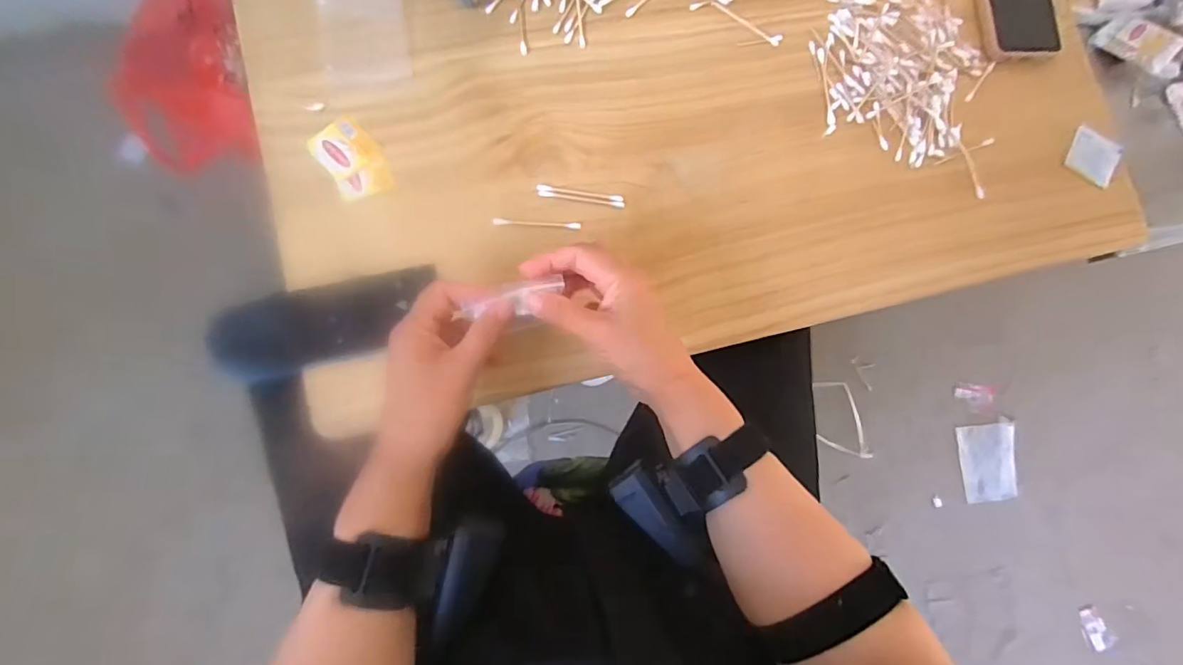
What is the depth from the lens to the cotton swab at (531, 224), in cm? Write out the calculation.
Edge pixels: (491, 221), (582, 226)
Real size across the view ≈ 7.4 cm
Size in the image = sqrt((582 - 491)^2 + (226 - 221)^2) = 91 px
Focal length ≈ 520 px
Depth = focal length * real size / size in the image = 520 * 7.4 / 91 = 42.3 cm
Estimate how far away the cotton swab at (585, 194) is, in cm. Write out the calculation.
Edge pixels: (535, 189), (624, 201)
Real size across the view ≈ 7.5 cm
Size in the image = sqrt((624 - 535)^2 + (201 - 189)^2) = 90 px
Depth = focal length * real size / size in the image = 520 * 7.5 / 90 = 43.3 cm
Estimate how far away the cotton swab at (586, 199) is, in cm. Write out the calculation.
Edge pixels: (538, 196), (622, 201)
Real size across the view ≈ 7.0 cm
Size in the image = sqrt((622 - 538)^2 + (201 - 196)^2) = 84 px
Depth = focal length * real size / size in the image = 520 * 7.0 / 84 = 43.3 cm
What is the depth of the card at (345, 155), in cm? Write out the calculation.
Edge pixels: (327, 125), (377, 193)
Real size across the view ≈ 6.7 cm
Size in the image = sqrt((377 - 327)^2 + (193 - 125)^2) = 84 px
Depth = focal length * real size / size in the image = 520 * 6.7 / 84 = 41.5 cm
